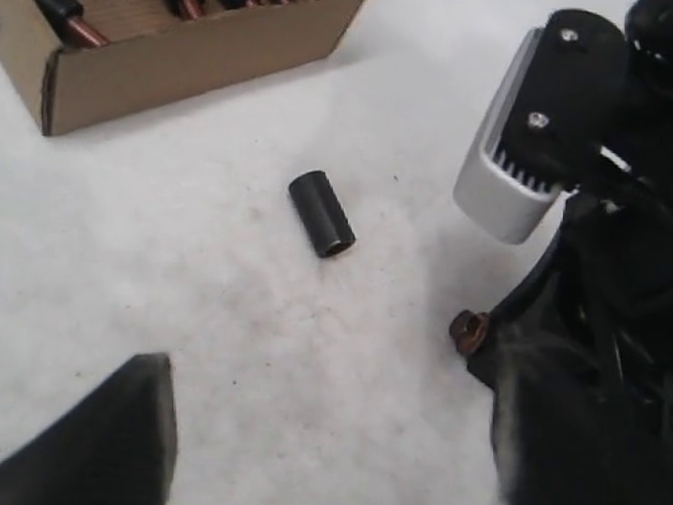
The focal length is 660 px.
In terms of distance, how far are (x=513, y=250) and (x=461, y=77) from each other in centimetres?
11.2

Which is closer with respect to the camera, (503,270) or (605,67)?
(605,67)

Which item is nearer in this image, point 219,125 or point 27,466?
point 27,466

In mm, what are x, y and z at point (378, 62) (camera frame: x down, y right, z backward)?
(-104, 23, -358)

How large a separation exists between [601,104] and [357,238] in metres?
0.135

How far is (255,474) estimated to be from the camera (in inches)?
9.12

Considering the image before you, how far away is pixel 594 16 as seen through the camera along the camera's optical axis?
0.200 meters

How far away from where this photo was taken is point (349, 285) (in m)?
0.283

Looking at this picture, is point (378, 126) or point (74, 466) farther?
point (378, 126)

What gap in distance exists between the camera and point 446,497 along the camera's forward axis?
0.257 metres

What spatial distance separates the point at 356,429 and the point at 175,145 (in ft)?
0.450

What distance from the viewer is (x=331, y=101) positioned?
0.329m

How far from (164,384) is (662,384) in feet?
0.530

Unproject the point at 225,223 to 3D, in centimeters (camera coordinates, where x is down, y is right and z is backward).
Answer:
(-1.2, -4.6, -27.1)

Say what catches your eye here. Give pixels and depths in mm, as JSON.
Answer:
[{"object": "short black cylindrical sleeve", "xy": [323, 216], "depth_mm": 276}]

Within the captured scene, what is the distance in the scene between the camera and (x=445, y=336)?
0.291 m

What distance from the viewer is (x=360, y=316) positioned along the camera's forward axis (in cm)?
27.7

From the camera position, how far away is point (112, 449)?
90 mm
